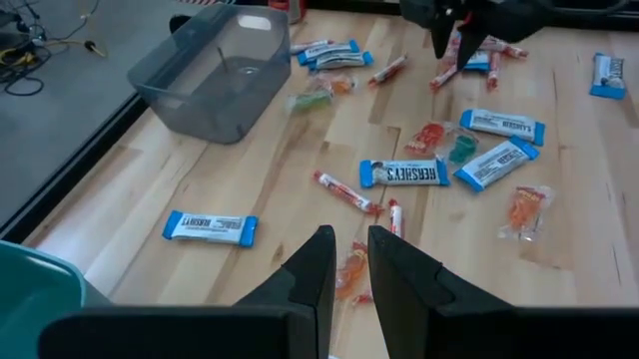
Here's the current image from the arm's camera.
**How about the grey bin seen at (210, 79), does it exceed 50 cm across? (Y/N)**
N

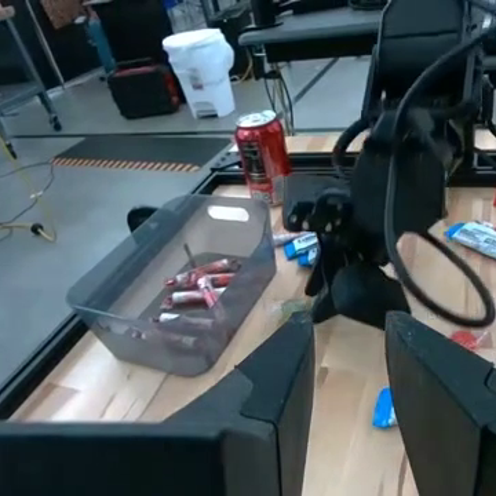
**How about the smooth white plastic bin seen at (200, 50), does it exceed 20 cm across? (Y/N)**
Y

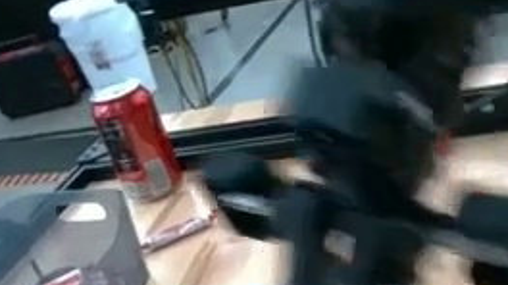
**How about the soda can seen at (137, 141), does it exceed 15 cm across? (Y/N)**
N

